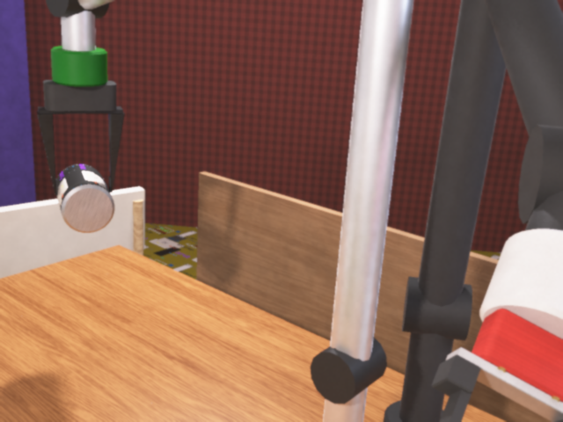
Tell me the distance from the camera to point [490, 56]. Roughly is fine. Don't use digits.
Sixty-two centimetres
Camera-to-point [390, 387] range? Roughly is fine. Don't use digits.
Ninety-seven centimetres
In the actual world, the can at [84, 199] is how far from point [390, 387]? Roughly is fine. Don't use digits.
Fifty-four centimetres
Distance of the can at [84, 199] from the lens? Roughly is fine. Don't use digits.
Eighty-nine centimetres
Who is nearer to the camera, point [150, 314] or point [381, 58]?
Point [381, 58]
Determine whether point [410, 129] is positioned at a distance of less than 600 centimetres from the camera. (yes/no)
Yes
Calculate the distance from point [381, 58] to point [490, 56]. Roughly is fine. Don't use digits.
Thirteen centimetres
Depth reading at point [102, 58]? Roughly is fine. Don't use digits.
Eighty-six centimetres
